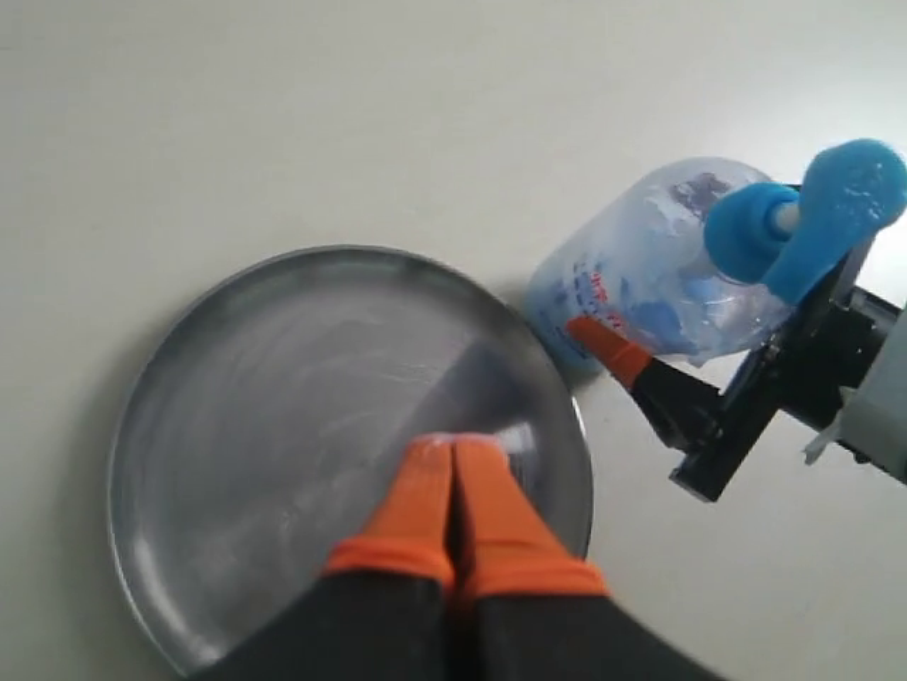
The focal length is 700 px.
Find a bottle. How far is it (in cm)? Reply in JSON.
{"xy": [703, 256], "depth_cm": 27.8}
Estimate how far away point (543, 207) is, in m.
0.50
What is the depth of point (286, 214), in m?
0.43
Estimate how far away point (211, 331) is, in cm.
38.2
